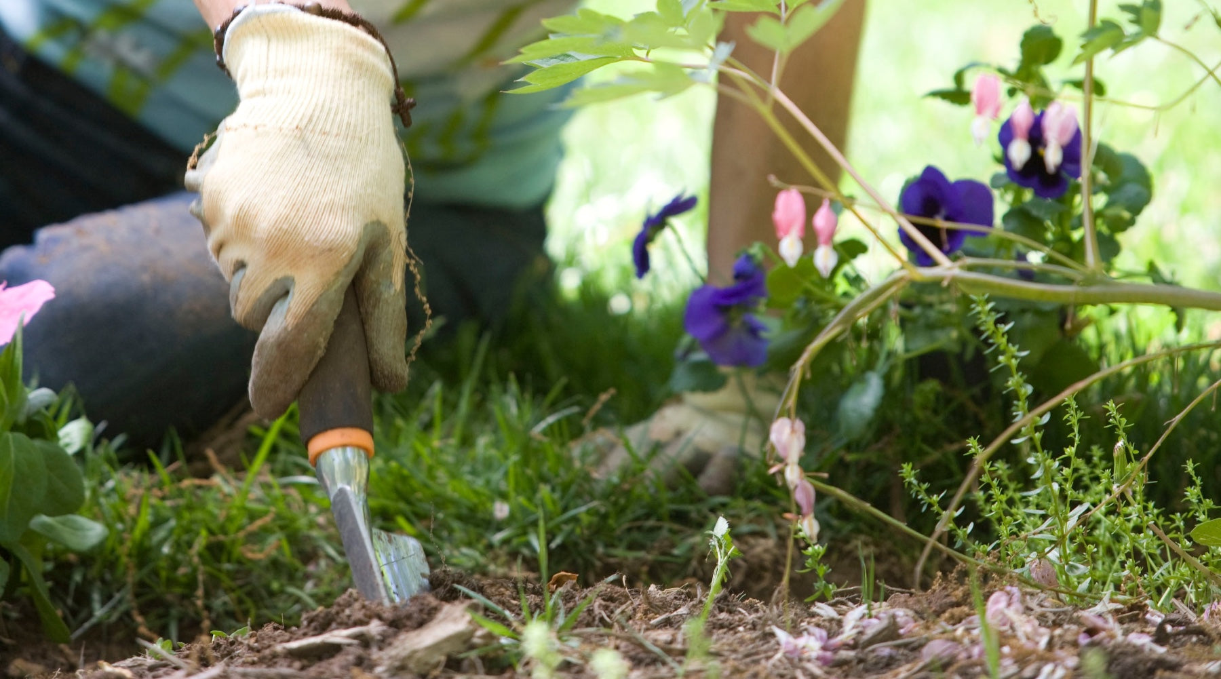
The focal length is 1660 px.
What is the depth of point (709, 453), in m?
1.093
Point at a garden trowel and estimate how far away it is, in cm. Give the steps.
Pixel: (349, 462)
Endpoints: (344, 296), (386, 601)
Size in pixels = √((386 − 344)² + (601 − 296)²) = 308 px
Actual size ≈ 15.0 cm
Depth = focal length × actual size / size in pixels = 1660 × 15.0 / 308 = 80.8 cm
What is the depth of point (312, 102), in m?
0.851
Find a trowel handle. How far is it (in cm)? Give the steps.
Pixel: (340, 390)
Endpoints: (313, 463), (353, 291)
Size in pixels = √((353 − 313)² + (463 − 291)²) = 177 px
Actual size ≈ 8.7 cm
Depth = focal length × actual size / size in pixels = 1660 × 8.7 / 177 = 81.6 cm
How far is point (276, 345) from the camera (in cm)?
81.0
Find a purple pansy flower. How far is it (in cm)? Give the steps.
Pixel: (730, 317)
Endpoints: (722, 364), (744, 254)
Size in pixels = √((744 − 722)² + (364 − 254)²) = 112 px
Actual size ≈ 6.9 cm
Depth = focal length × actual size / size in pixels = 1660 × 6.9 / 112 = 102.3 cm
